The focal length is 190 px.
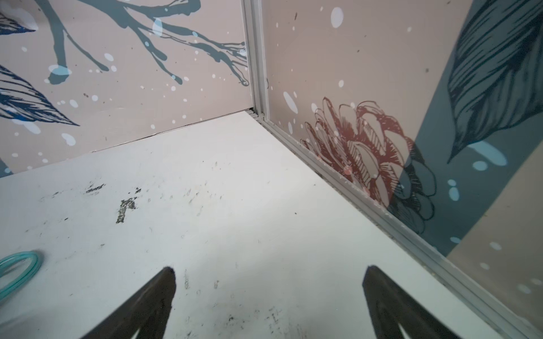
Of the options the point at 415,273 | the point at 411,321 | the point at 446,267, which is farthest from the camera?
the point at 446,267

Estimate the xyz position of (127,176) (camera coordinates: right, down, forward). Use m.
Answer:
(-0.256, 0.016, 0.340)

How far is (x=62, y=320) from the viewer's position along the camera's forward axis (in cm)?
17.9

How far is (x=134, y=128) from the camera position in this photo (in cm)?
47.2

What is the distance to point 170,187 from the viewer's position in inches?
12.23

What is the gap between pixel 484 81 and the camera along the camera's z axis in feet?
0.548

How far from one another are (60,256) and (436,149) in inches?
18.10

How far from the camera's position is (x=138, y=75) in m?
0.431

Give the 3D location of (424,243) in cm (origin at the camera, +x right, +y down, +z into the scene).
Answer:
(21.3, 10.0, 26.3)

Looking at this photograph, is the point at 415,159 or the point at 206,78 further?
the point at 206,78

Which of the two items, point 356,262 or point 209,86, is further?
point 209,86

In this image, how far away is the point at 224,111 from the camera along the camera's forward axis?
56.0 centimetres

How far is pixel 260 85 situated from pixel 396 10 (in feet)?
1.250

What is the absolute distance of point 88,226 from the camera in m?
0.261

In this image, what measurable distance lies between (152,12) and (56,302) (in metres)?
0.473

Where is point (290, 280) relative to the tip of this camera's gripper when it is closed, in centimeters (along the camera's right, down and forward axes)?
(2.1, 5.9, 9.9)

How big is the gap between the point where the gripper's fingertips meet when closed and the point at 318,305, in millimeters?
117

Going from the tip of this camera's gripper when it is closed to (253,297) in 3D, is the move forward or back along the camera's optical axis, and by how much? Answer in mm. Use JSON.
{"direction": "forward", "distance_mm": 90}

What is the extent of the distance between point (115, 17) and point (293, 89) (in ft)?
1.237

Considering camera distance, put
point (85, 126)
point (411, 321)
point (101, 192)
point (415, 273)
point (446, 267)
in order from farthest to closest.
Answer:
point (85, 126) → point (101, 192) → point (446, 267) → point (415, 273) → point (411, 321)

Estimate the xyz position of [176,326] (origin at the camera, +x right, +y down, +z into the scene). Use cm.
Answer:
(-8.5, 13.5, 17.0)

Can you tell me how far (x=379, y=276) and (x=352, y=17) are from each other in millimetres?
292

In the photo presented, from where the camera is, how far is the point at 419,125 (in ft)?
0.739

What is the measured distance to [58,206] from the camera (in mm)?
295

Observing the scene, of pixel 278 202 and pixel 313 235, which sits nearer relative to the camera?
pixel 313 235

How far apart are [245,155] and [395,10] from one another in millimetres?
283

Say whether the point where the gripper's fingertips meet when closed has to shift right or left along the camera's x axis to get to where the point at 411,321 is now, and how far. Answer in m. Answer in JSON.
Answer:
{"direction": "right", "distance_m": 0.049}
